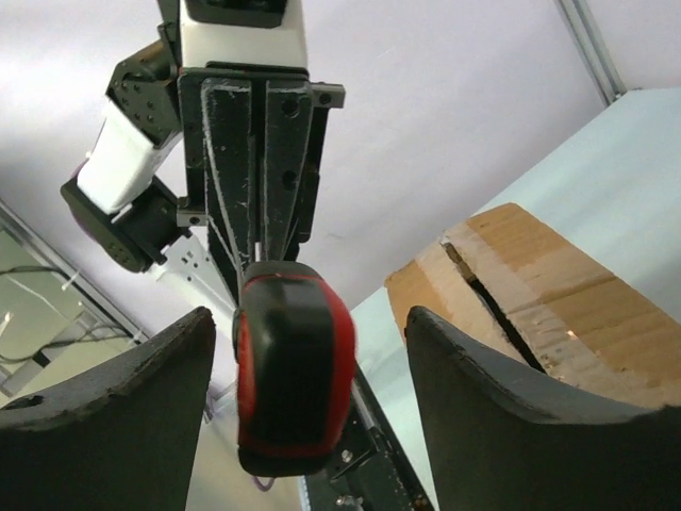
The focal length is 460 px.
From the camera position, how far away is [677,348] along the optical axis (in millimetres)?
219

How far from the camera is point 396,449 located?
0.56m

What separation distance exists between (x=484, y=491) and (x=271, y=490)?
0.64 metres

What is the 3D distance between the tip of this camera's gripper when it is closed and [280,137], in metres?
0.10

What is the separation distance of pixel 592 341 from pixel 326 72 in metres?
0.71

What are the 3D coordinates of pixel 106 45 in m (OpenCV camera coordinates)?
(-0.384, -0.346, 0.724)

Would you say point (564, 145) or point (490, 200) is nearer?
point (564, 145)

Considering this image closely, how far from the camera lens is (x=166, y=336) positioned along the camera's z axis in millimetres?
109

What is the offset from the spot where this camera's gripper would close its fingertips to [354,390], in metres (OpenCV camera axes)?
(0.031, 0.183, 0.538)

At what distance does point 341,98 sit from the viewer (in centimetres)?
23.1

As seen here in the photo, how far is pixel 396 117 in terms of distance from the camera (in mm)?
876

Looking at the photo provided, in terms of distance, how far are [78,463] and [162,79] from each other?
30.6cm

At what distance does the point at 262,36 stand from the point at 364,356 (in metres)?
0.61

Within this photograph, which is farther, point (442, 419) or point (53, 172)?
point (53, 172)

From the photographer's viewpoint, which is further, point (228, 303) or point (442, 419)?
point (228, 303)

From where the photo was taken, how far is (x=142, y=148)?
1.222ft

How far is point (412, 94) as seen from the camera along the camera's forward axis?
0.87 meters

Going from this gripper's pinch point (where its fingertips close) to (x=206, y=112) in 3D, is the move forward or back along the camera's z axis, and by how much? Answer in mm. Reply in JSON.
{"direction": "forward", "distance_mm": 53}

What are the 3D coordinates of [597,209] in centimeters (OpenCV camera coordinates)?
(37.0, -6.7, 68.1)

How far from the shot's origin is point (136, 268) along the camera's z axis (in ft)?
1.66

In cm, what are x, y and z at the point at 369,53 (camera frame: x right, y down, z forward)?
(5.2, -36.5, 83.1)

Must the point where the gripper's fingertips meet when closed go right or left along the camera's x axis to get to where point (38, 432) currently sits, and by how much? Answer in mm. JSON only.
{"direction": "left", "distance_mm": 26}

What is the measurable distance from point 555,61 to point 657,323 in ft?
2.76

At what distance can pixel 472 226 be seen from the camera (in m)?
0.41

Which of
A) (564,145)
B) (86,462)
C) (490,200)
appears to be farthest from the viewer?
(490,200)

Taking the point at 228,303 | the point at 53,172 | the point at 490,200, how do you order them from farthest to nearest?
1. the point at 490,200
2. the point at 53,172
3. the point at 228,303

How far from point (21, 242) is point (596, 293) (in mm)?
856
